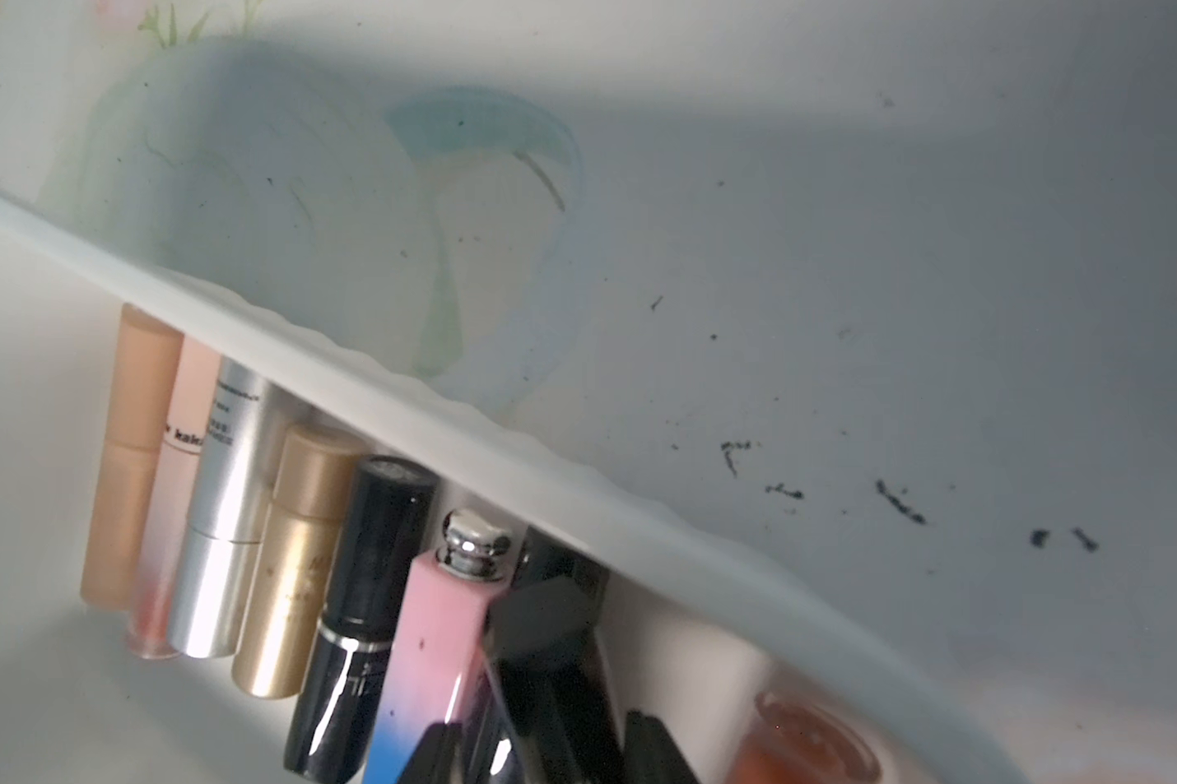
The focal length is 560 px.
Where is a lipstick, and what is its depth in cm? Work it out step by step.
Position in the image: (393, 484)
Edge pixels: (322, 611), (395, 630)
Span in pixels = √((395 - 322)² + (630 - 611)²) = 75 px
Real span ≈ 1.8 cm
Depth = focal length · real span / span in pixels = 560 · 1.8 / 75 = 13.4 cm
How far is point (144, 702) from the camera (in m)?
0.186
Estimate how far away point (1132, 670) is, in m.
0.096
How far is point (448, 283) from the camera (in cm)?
14.3
